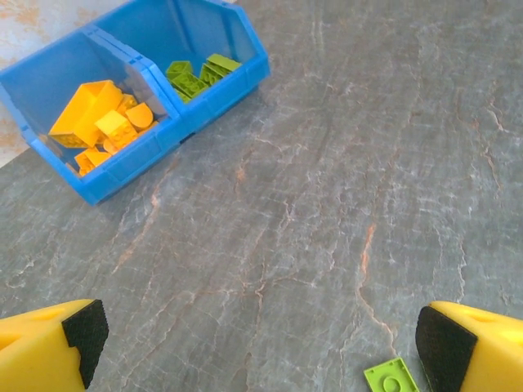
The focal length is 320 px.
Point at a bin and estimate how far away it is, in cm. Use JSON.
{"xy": [122, 172], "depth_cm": 39.1}
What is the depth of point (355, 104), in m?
0.436
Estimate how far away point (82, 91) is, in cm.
48.0
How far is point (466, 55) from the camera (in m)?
0.453
